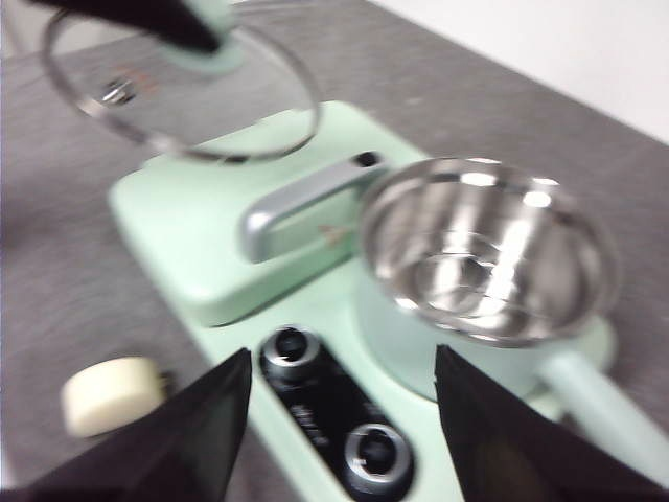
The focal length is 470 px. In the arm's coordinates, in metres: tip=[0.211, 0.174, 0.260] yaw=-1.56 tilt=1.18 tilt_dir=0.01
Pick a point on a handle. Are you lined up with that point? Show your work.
Handle: at (361, 169)
Where the gripper would land if it went straight down: below the picture
Error right in the picture ≈ 0.014 m
Error up in the picture ≈ 0.234 m
Picture right, in the arm's axes = (cos(yaw), sin(yaw)) = (cos(-1.56), sin(-1.56)) = (0.011, -1.000)
Picture up, in the arm's axes = (-sin(yaw), cos(yaw)) = (1.000, 0.011)
Move = error right × picture right + error up × picture up = 0.014 × (0.011, -1.000) + 0.234 × (1.000, 0.011) = (0.234, -0.011) m
Target = tip + move = (0.211, 0.174) + (0.234, -0.011) = (0.445, 0.163) m
Distance to move = √(0.234² + (-0.011)²) = 0.234 m
Lined up (within 0.02 m)? 0.234 ≥ 0.02, so no
